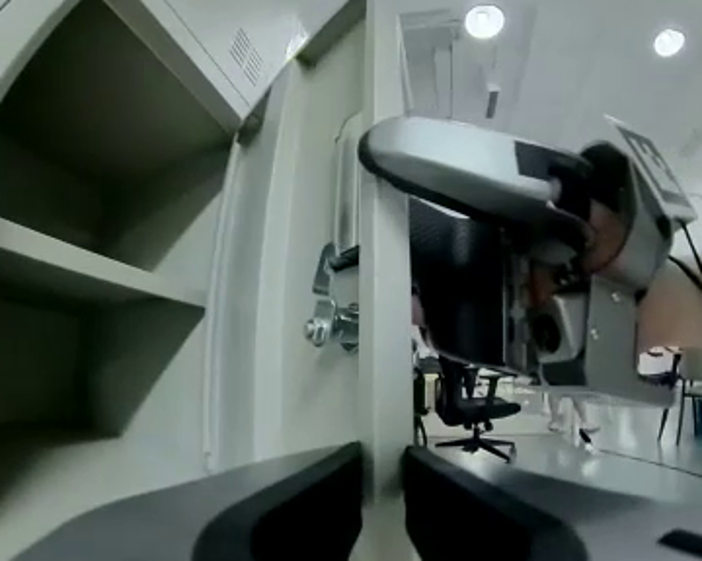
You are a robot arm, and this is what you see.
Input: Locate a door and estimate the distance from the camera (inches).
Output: (381,297), 4 inches
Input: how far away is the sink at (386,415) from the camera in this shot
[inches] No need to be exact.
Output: I can't tell, because I don't see any sink.
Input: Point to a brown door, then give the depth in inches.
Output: The camera can't see the brown door from here.
